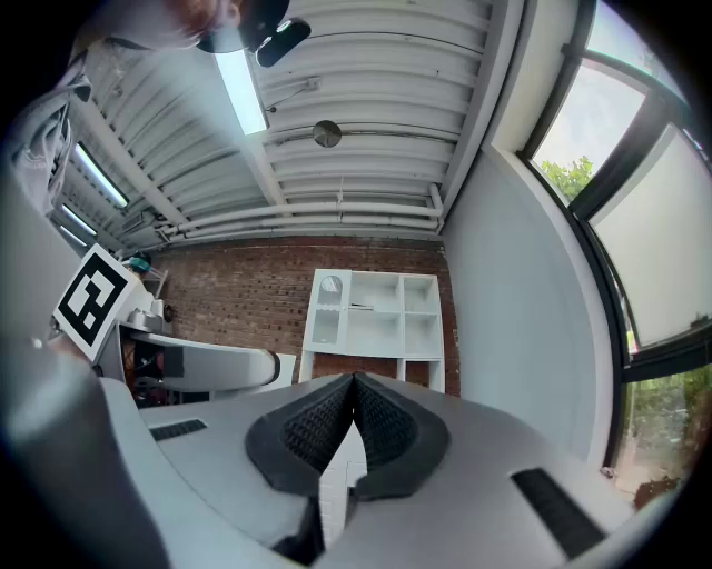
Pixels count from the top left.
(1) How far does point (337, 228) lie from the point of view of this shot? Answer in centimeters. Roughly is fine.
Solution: 173 cm
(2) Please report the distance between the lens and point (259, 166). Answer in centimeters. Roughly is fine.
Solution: 122 cm
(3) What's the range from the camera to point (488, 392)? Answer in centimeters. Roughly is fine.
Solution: 86 cm
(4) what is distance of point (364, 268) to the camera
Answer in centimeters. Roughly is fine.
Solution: 169 cm
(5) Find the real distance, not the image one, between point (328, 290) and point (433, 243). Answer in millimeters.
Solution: 1323 mm
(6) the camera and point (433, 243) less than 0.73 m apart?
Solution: Nope
